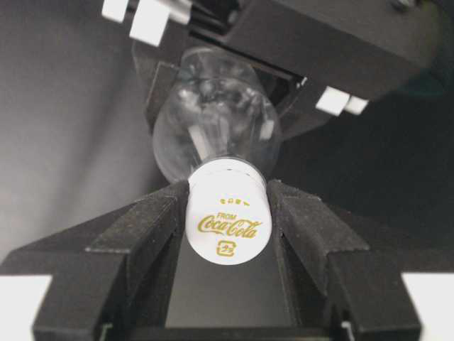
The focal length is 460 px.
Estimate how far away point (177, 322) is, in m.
0.411
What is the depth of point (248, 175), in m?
0.169
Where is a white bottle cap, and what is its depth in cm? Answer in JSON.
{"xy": [228, 211], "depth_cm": 16.4}
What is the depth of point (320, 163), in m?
0.353
